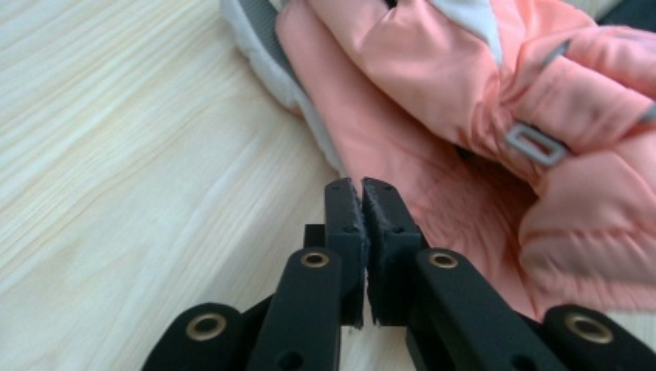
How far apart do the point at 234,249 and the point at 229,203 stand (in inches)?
0.82

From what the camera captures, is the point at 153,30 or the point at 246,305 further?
the point at 153,30

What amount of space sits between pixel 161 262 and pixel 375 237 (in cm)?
9.1

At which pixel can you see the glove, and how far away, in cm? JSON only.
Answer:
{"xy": [432, 99], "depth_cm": 11.8}

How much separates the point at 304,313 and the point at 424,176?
3.22 inches

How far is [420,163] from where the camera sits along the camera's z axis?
0.410 feet

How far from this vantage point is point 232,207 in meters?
0.145

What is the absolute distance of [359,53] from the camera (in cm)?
13.0

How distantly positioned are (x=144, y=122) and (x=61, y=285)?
7.4 cm

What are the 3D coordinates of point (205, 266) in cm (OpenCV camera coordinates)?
(-4.9, 3.2, 13.2)

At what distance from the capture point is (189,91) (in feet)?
0.545

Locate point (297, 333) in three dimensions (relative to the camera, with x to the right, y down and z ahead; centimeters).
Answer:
(-0.5, 2.3, 5.2)

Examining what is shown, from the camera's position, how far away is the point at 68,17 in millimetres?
173

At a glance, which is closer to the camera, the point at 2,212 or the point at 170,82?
the point at 2,212

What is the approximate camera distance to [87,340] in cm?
11.5

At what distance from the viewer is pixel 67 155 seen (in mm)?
141

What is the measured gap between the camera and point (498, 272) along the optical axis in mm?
107

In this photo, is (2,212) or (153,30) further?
(153,30)
